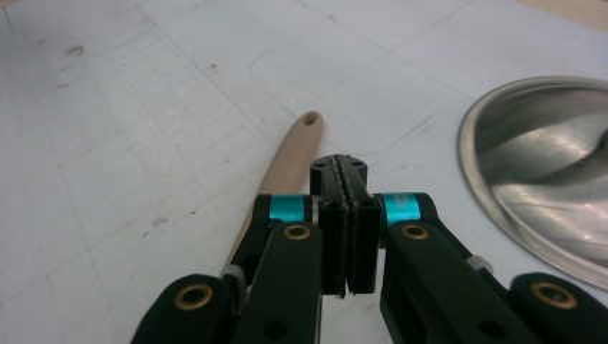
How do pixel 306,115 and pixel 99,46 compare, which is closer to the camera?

Pixel 306,115.

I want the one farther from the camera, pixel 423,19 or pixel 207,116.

Pixel 423,19.

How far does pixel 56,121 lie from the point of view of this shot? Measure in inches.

Approx. 9.7 inches.

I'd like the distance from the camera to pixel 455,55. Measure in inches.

Approx. 9.6 inches.

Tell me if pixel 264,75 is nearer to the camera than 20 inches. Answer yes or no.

Yes.

